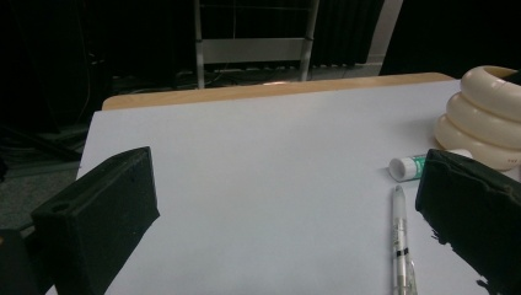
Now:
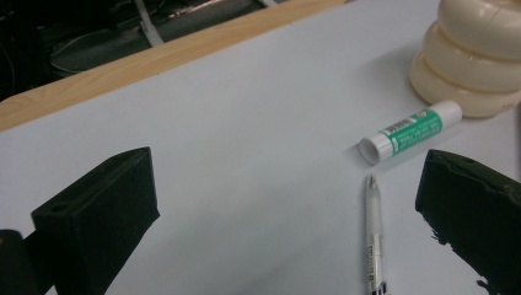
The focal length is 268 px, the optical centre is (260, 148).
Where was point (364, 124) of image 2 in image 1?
[393, 156]
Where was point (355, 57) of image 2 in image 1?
[388, 116]
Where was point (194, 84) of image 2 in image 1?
[259, 108]
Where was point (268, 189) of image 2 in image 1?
[312, 179]
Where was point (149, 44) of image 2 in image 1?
hidden
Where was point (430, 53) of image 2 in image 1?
[450, 112]
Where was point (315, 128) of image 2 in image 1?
[352, 151]
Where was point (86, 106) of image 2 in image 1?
[174, 105]
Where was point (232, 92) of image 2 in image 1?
[288, 118]
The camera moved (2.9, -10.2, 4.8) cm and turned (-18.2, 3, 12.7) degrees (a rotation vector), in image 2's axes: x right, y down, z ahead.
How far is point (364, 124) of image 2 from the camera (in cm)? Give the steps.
Match in image 1: (393, 156)
Lens distortion: small
With the camera's turn undone = (393, 156) rotated by (18.2, -3, -12.7) degrees = (372, 41)
Disparity in y = 41 - 124 = -83 px
Pixels from centre = 41 - 148 = -107 px
Depth = (focal length * move down - pixels from centre * move ahead) / disparity = (268 * (-10.2) - (-107) * 4.8) / (-83) = (-2733.6 - (-513.6)) / (-83) = -2220 / (-83) = 26.7 cm
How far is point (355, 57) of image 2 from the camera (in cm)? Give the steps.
Match in image 1: (388, 116)
Lens distortion: small
With the camera's turn undone = (388, 116) rotated by (18.2, -3, -12.7) degrees = (363, -4)
Disparity in y = -4 - 57 = -61 px
Pixels from centre = -4 - 148 = -152 px
Depth = (focal length * move down - pixels from centre * move ahead) / disparity = (268 * (-10.2) - (-152) * 4.8) / (-61) = (-2733.6 - (-729.6)) / (-61) = -2004 / (-61) = 32.9 cm
